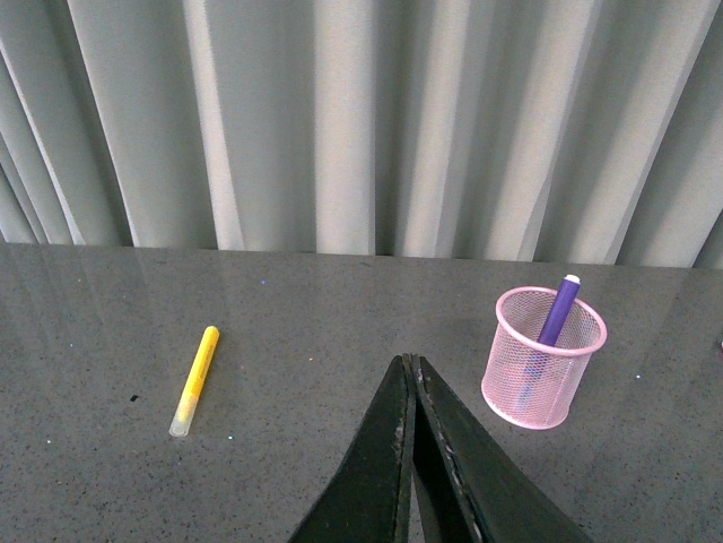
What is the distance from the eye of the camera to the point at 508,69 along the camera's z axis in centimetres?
56.3

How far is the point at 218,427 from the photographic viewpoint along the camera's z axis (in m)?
0.392

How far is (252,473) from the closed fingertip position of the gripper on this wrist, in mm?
302

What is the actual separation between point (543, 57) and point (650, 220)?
0.316 metres

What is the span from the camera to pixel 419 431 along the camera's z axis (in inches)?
3.20

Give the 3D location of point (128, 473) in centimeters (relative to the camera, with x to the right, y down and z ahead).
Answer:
(-18.3, 15.3, 35.1)

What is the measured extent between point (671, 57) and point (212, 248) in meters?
0.661

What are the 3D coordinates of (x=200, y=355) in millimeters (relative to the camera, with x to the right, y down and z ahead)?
(-162, 78, 453)

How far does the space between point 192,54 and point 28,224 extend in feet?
1.200

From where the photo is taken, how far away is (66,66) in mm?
551

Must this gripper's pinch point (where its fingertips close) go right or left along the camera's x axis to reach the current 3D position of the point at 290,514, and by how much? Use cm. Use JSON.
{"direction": "left", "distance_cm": 6.0}

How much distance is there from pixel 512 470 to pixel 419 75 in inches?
22.29

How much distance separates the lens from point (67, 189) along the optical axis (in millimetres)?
604

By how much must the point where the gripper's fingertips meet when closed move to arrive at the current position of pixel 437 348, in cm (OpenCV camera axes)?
(7.5, 5.6, 39.3)

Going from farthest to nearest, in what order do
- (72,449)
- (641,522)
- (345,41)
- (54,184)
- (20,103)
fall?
1. (54,184)
2. (20,103)
3. (345,41)
4. (72,449)
5. (641,522)

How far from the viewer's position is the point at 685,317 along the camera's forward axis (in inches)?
22.50

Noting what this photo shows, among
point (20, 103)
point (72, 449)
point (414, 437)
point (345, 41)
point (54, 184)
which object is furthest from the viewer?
point (54, 184)

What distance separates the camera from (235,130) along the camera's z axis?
0.560m

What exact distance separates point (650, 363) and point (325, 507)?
54.3 cm

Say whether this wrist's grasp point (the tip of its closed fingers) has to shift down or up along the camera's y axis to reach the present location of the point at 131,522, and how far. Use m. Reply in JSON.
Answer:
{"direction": "down", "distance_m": 0.152}

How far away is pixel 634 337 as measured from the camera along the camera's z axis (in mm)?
531

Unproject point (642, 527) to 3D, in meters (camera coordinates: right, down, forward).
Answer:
(0.208, 0.184, 0.331)

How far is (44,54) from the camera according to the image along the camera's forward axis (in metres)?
0.529

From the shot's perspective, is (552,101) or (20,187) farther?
(20,187)

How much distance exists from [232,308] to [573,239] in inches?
20.00

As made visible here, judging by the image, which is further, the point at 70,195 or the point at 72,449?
the point at 70,195

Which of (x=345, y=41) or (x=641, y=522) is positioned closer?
(x=641, y=522)
